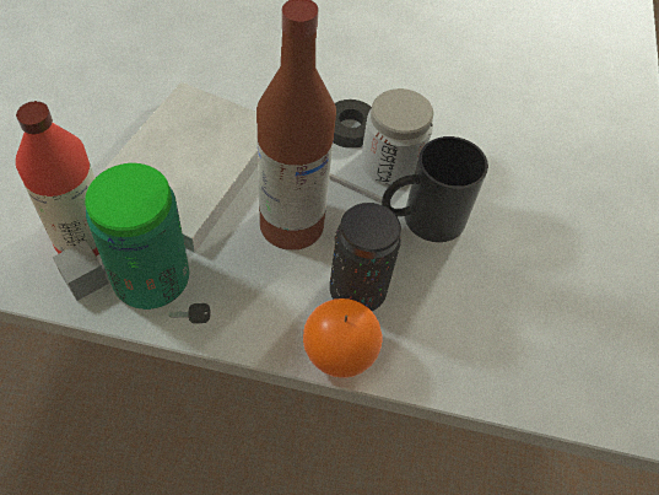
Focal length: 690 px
> Which sits closer to the camera, the block at (80, 270) or the box at (196, 155), in this frame?
The block
> What is the Euclidean distance between the jar at (138, 235) and the spot at pixel (48, 227)?
About 15.7 cm
> So how far away from us is the spot at pixel (155, 141) in this picture?
About 83.2 cm
> I need the actual distance from the box at (196, 155) to the block at (80, 270), not the on-screen one.
About 20.3 cm
> In this picture, how far from the camera is the jar at (138, 235)?
About 62.5 cm
> Can you estimate how far the spot at pixel (512, 139) is from the spot at pixel (368, 276)?
About 34.0 cm
